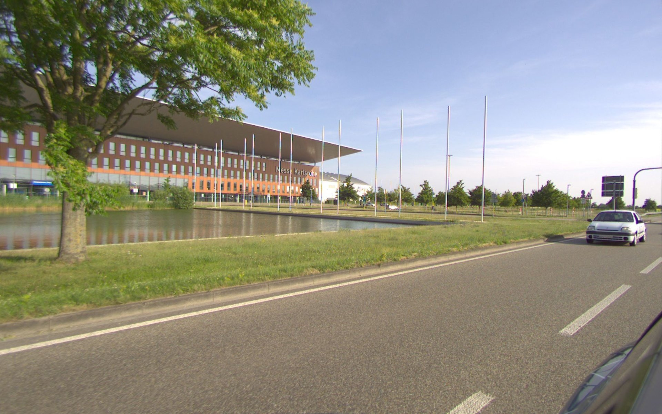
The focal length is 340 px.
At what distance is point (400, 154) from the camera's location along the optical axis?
39.0 meters

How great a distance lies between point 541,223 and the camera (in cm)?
2856

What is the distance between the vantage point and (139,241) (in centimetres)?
1376

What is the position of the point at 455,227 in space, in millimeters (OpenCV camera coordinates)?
(8747, 1600, 23291)

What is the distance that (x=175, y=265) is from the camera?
9393 mm

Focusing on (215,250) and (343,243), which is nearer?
(215,250)

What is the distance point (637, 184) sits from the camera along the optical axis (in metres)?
35.9

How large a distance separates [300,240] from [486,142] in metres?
26.0

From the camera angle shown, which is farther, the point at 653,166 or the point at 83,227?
the point at 653,166

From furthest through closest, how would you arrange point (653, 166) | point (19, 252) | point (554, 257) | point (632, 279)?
point (653, 166), point (19, 252), point (554, 257), point (632, 279)

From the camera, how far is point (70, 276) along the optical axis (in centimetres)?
772

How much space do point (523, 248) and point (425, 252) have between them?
4.65 metres

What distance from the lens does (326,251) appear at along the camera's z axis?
1272 cm

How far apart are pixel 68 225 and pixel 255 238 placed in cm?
701

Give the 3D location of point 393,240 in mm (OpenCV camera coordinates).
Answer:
(3074, 1666, 15611)

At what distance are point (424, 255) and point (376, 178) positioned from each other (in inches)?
1342

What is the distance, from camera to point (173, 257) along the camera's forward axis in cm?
1022

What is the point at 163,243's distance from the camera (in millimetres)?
12991

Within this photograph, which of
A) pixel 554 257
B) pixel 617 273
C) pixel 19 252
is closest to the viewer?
pixel 617 273

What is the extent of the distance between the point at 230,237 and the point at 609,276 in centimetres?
1316

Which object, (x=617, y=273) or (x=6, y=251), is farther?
(x=6, y=251)

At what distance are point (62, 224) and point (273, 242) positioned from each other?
281 inches

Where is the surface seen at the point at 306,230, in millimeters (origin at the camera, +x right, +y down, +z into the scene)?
(-1078, 1445, 18334)
